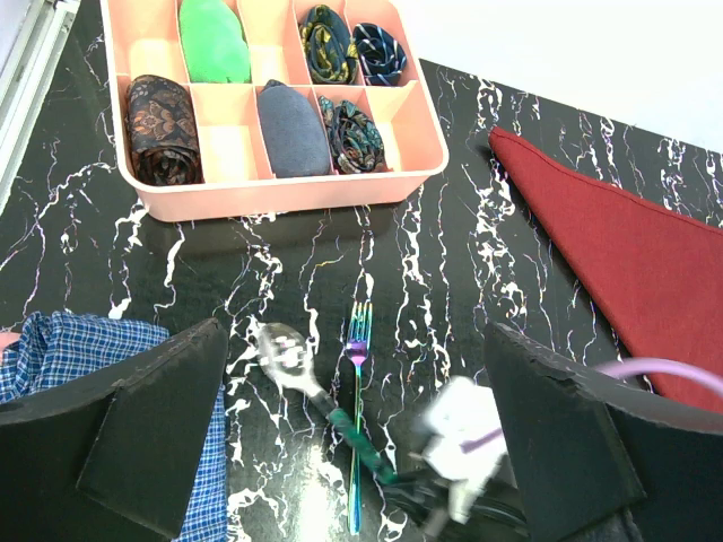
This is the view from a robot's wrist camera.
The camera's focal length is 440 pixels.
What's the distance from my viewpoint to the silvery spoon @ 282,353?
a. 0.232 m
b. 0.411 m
b
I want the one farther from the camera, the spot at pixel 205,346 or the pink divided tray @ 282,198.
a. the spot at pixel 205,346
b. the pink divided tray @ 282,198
b
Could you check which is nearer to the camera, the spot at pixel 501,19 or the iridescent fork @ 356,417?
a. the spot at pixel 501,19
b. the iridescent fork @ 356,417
b
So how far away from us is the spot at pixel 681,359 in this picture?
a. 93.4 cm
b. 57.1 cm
b
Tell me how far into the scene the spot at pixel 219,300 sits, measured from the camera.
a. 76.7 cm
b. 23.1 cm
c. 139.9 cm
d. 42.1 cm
d
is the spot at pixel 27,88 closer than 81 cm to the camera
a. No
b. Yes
b
